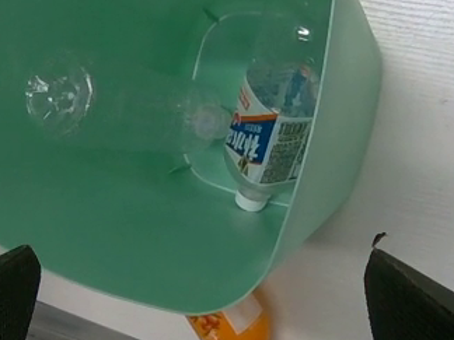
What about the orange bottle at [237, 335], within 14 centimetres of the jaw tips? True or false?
false
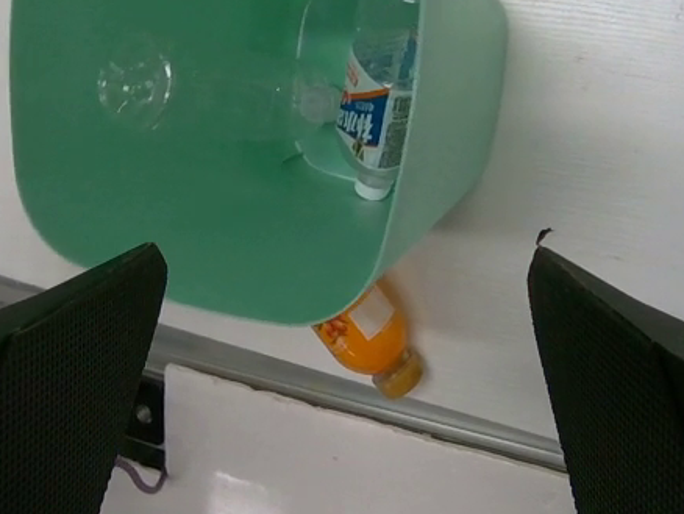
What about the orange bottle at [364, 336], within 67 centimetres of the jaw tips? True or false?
true
